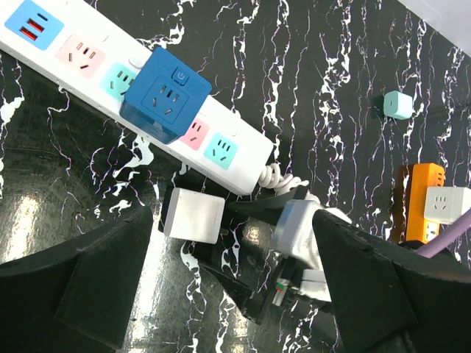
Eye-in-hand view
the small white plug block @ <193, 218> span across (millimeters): 61
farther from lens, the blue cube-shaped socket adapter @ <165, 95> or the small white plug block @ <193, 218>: small white plug block
